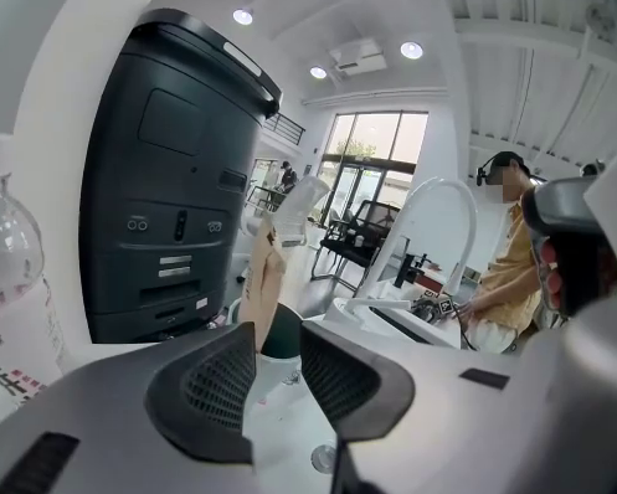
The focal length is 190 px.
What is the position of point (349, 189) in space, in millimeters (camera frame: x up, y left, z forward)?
(1837, -1346, 5863)

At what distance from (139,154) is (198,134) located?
148 mm

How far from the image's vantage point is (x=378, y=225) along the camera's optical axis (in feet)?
6.105

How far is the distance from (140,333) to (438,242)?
5.065m

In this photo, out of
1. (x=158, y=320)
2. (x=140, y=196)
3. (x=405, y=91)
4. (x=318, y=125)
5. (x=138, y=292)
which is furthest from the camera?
(x=318, y=125)

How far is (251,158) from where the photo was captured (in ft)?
1.826

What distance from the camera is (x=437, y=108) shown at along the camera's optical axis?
370.6 cm

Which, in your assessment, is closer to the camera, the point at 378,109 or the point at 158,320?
the point at 158,320

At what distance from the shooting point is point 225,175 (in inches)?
18.89

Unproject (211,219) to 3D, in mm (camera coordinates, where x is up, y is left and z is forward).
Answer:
(81, 284, 500)

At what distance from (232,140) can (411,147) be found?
18.510ft

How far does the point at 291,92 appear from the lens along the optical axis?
194.43 inches

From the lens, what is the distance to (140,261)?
351 millimetres

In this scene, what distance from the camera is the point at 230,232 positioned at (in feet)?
1.978

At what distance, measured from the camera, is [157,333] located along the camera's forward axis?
1.475 feet

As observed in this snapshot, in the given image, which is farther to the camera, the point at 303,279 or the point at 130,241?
the point at 303,279

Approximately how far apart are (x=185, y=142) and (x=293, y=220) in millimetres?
1055

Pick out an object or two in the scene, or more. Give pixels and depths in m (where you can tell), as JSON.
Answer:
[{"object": "drain", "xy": [323, 457]}, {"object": "paper bag", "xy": [265, 272]}, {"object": "cup", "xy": [283, 338]}, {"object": "black machine", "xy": [171, 181], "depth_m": 0.350}, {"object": "white arched faucet", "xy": [471, 219]}]
